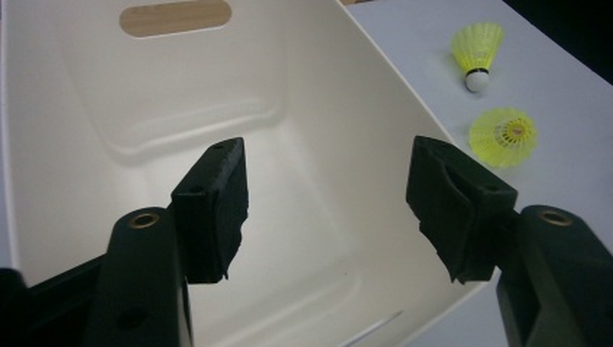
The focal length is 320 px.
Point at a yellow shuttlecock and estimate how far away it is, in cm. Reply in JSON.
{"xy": [503, 132], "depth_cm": 35.4}
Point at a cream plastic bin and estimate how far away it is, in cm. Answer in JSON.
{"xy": [122, 101], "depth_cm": 27.4}
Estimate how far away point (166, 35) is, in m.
0.25
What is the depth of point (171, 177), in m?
0.28
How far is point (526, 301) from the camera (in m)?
0.06
